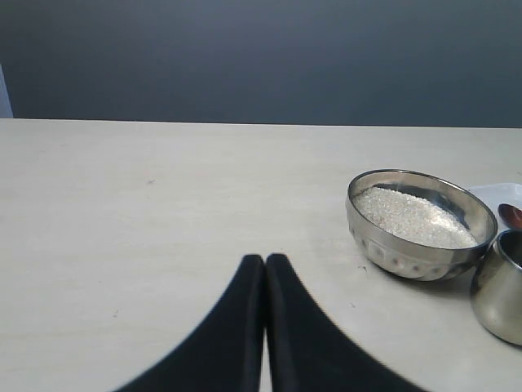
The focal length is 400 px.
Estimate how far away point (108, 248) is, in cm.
40.9
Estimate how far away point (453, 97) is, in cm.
99.1
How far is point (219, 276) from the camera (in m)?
0.39
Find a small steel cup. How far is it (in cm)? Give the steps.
Pixel: (501, 285)
Endpoints: (496, 238), (496, 336)
Apparent size = 336 - 238 = 98 px
True size ~ 8.4 cm
Distance = focal length * true size / apparent size = 400 * 8.4 / 98 = 34.3 cm
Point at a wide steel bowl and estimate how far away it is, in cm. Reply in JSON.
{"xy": [420, 223], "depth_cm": 44.6}
